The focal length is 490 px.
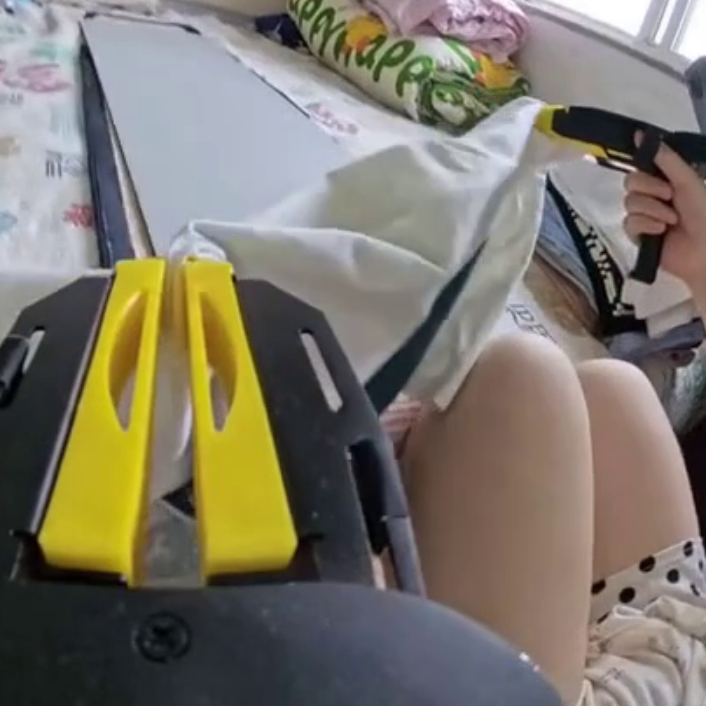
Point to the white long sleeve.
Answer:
(380, 236)

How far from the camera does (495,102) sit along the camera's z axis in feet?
8.892

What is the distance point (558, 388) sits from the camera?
62.7 centimetres

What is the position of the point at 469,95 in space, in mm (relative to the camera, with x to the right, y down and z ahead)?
(754, -1413, 2638)

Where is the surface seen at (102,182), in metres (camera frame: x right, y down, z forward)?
(-0.477, -0.326, 0.828)

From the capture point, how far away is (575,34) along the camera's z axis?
2.501 meters

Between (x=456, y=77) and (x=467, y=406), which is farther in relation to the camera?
(x=456, y=77)

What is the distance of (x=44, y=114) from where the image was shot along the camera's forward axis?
0.965 metres

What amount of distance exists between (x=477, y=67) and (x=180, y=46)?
1702 millimetres

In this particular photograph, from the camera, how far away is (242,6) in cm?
318.4

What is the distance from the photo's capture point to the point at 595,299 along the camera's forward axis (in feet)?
4.565

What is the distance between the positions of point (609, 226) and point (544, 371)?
94.8cm

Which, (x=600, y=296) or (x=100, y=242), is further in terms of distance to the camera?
(x=600, y=296)

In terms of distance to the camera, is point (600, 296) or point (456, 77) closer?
point (600, 296)

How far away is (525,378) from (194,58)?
1953 millimetres

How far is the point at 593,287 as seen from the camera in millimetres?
1394

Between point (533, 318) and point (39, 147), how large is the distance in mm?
1258

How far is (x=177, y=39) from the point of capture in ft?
6.706
